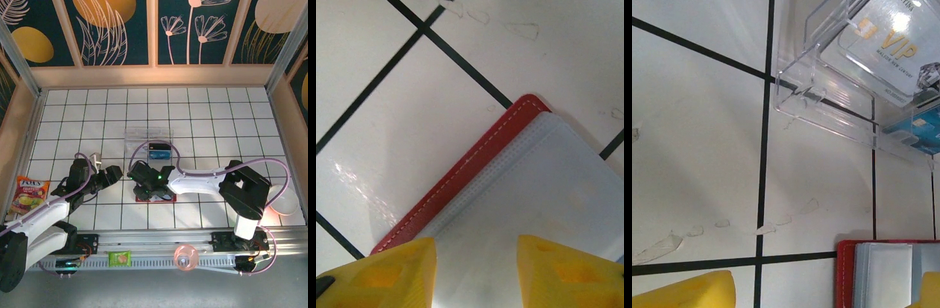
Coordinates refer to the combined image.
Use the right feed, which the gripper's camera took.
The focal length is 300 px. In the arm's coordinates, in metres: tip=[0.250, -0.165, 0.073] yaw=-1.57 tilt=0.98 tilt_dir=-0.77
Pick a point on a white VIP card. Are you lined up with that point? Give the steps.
White VIP card: pixel (883, 42)
Going straight down, the gripper lands at: (727, 268)
Error right in the image ~ 0.056 m
Error up in the image ~ 0.118 m
Image right, in the arm's axes = (cos(yaw), sin(yaw)) = (cos(-1.57), sin(-1.57)) = (0.001, -1.000)
Image up, in the arm's axes = (-sin(yaw), cos(yaw)) = (1.000, 0.001)
Move = error right * image right + error up * image up = 0.056 * (0.001, -1.000) + 0.118 * (1.000, 0.001) = (0.118, -0.056) m
New position = tip + move = (0.250, -0.165) + (0.118, -0.056) = (0.368, -0.221) m
Length of the move = sqrt(0.118**2 + (-0.056)**2) = 0.131 m
Lined up (within 0.02 m)? 0.131 >= 0.02, so no
